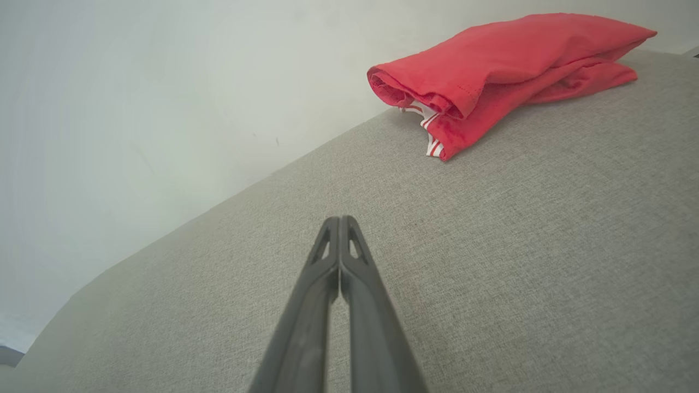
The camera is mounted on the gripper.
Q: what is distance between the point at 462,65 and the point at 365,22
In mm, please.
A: 343
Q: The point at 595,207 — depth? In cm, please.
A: 15.8
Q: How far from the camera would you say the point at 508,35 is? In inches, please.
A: 9.5
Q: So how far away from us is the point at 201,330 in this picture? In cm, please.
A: 23.2
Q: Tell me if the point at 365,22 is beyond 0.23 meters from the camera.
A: yes
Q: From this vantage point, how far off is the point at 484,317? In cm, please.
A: 14.6
